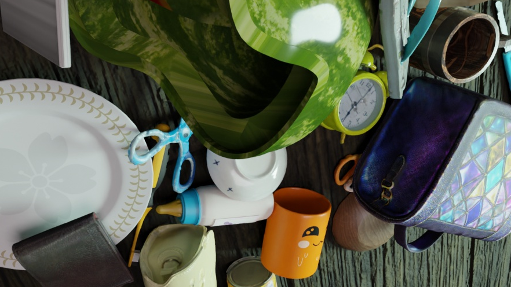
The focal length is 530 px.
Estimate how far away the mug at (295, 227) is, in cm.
71.3
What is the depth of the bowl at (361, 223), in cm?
77.4
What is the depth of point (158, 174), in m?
0.616
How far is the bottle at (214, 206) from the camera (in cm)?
65.3
